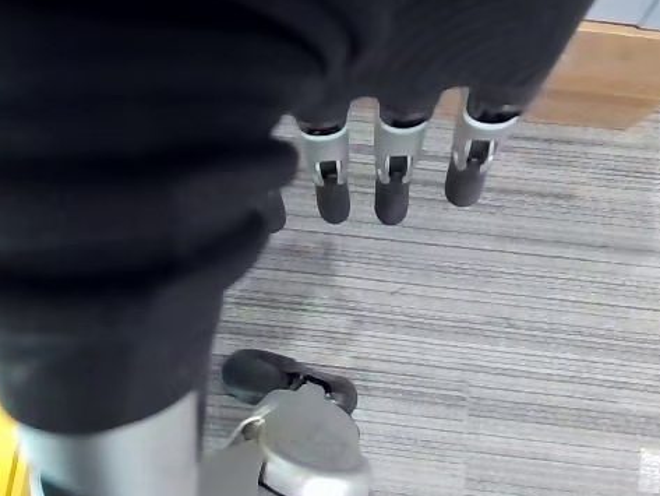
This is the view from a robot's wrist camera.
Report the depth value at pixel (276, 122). roughly 7.0 centimetres
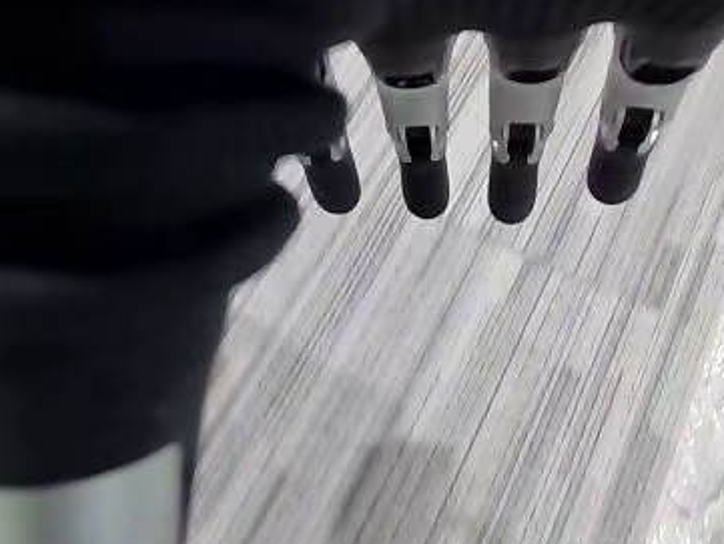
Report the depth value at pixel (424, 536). roughly 58.3 centimetres
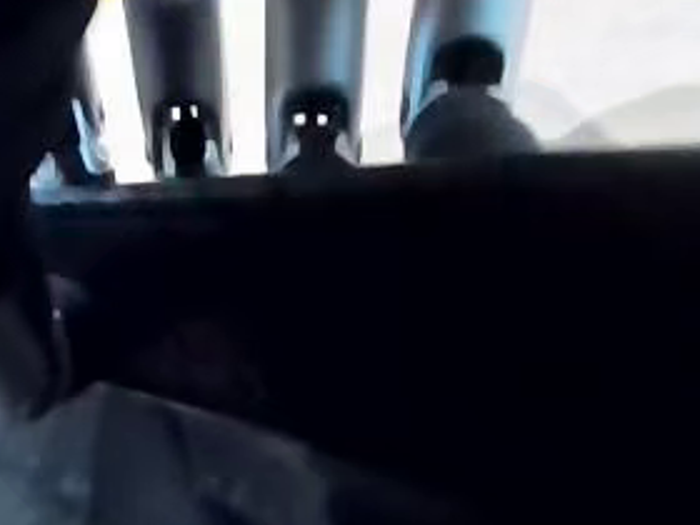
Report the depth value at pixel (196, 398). roughly 9.7 centimetres
